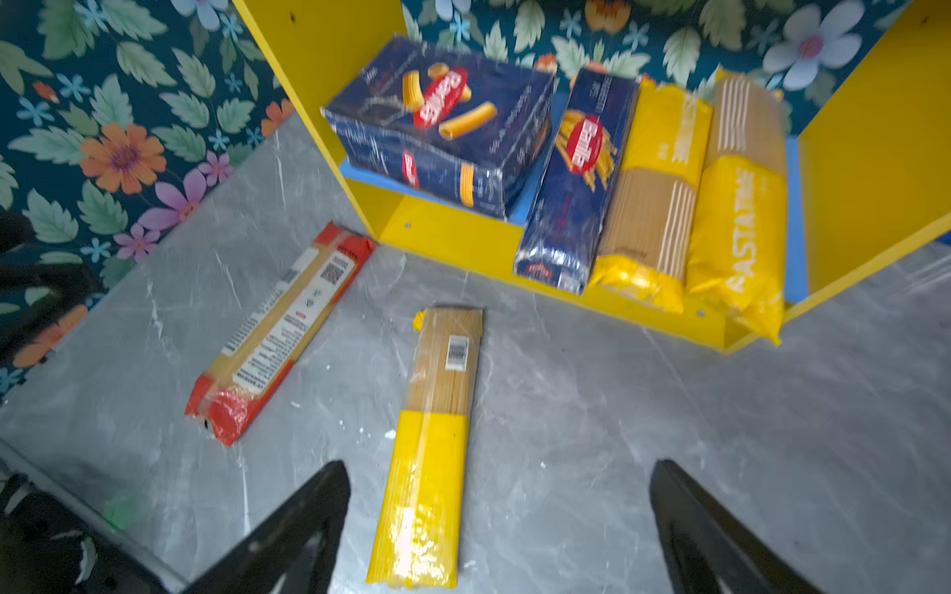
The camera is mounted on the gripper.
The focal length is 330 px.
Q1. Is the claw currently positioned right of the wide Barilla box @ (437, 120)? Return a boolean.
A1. true

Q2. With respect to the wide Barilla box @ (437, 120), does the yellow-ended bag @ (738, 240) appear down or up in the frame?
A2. down

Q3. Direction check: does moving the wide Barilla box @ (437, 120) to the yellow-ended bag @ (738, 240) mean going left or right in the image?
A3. right

